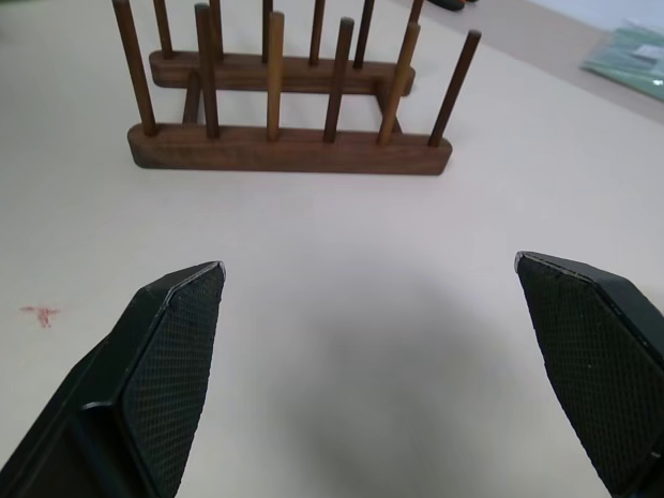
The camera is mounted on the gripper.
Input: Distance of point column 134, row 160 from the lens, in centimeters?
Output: About 26.1 centimeters.
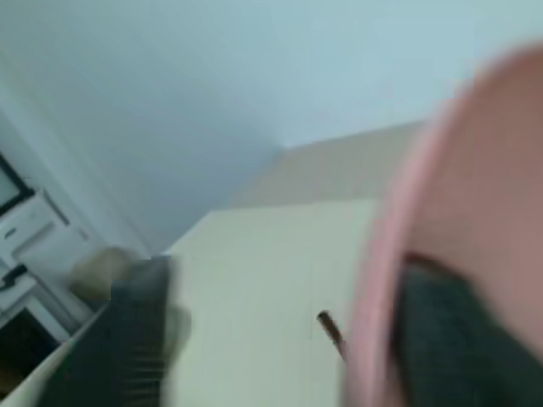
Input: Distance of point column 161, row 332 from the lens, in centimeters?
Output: About 8.1 centimeters.
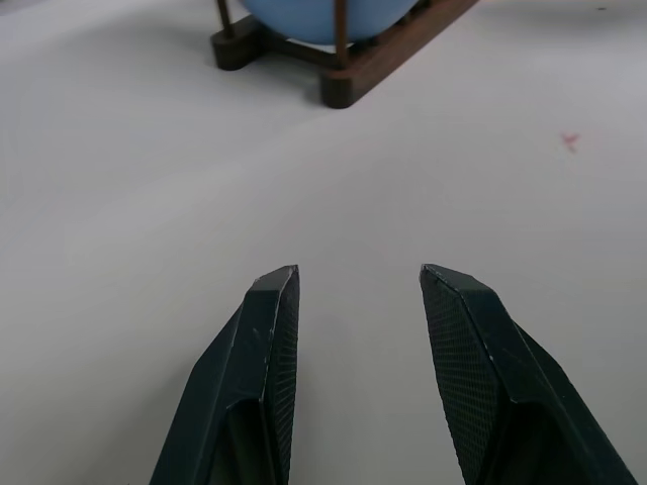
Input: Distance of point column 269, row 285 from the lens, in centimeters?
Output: About 8.4 centimeters.
